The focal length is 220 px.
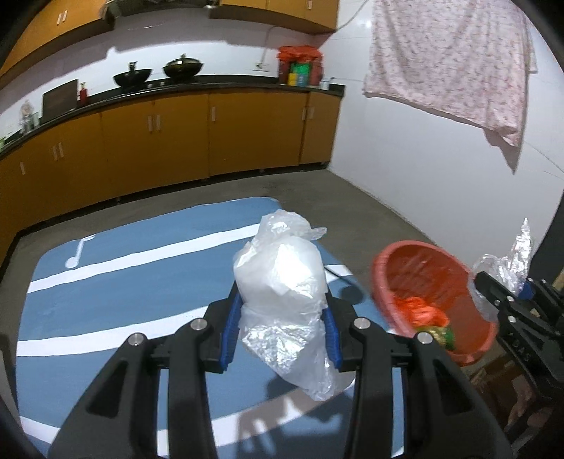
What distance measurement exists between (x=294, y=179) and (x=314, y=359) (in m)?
1.75

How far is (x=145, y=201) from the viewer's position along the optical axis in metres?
1.31

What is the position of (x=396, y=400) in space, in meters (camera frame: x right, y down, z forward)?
(0.120, 0.177, 0.149)

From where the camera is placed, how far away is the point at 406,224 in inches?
54.95

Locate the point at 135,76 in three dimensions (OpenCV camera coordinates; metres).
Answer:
(-0.982, -1.034, 0.924)

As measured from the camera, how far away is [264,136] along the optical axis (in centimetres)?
154.8

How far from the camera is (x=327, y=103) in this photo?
5.251ft

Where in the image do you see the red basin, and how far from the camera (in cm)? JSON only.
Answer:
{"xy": [434, 279], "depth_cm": 39.1}

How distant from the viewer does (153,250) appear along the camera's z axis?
296 millimetres

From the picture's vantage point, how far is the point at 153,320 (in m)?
0.21

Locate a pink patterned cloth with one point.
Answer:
(451, 60)

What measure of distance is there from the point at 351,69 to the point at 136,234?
1.97 metres

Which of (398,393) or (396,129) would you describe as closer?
(398,393)

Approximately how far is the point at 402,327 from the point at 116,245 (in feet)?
1.47

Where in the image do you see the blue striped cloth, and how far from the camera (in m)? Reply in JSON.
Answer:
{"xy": [123, 282], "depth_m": 0.238}

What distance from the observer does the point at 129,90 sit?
1.00 meters

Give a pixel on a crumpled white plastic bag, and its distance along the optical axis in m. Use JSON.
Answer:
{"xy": [282, 279], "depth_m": 0.090}

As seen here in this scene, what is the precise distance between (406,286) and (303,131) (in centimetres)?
157.8

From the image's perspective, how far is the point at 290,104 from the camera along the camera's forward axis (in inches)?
58.07

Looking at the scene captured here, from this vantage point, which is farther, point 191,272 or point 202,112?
point 202,112

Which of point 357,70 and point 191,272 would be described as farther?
point 357,70
